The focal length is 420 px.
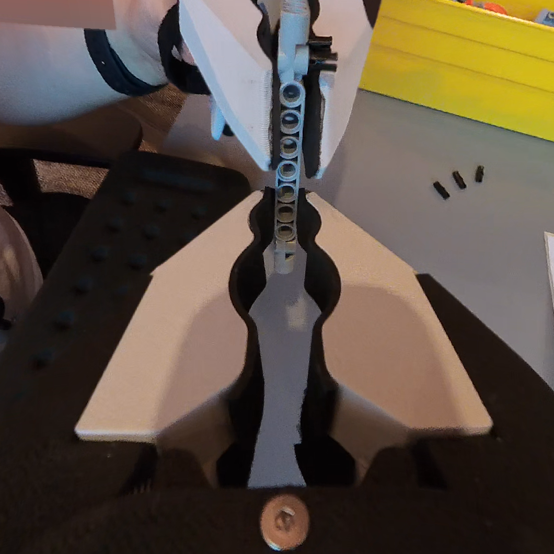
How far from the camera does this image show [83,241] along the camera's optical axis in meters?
0.260

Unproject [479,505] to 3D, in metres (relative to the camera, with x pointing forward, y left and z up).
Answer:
(0.058, -0.027, -0.029)

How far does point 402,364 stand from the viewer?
76 millimetres

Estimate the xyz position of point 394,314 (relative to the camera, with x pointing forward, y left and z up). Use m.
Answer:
(0.085, -0.024, -0.007)

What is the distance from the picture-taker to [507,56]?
29.8 cm

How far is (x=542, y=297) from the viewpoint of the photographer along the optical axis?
29.6 cm

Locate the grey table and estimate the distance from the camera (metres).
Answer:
[496, 216], 0.324 metres

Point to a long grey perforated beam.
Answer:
(286, 157)

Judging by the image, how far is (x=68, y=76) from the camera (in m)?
0.276

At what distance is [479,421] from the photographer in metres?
0.067

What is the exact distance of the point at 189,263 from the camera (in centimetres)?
9.9

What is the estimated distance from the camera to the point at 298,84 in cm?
10.4
